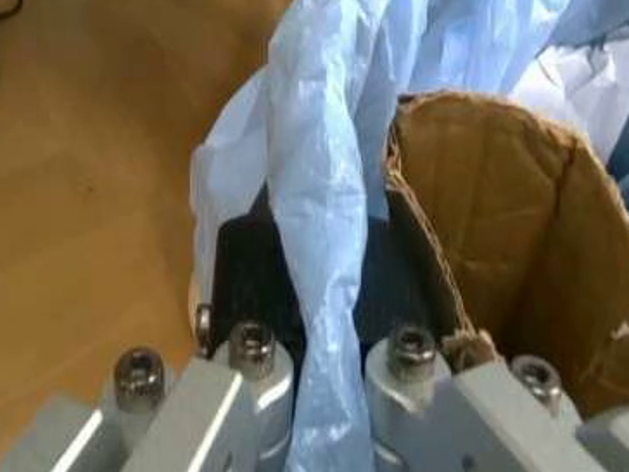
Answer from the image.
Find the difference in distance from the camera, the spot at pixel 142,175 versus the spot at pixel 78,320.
Close to 6.5 inches.
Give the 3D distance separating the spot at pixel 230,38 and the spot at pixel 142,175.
About 15.7 inches.
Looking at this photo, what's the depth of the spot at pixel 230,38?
Roughly 51.2 inches.
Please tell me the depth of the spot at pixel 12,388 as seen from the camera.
Maybe 30.6 inches.
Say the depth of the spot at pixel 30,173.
I'd say 36.0 inches.
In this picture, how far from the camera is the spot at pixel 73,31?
About 42.4 inches from the camera.
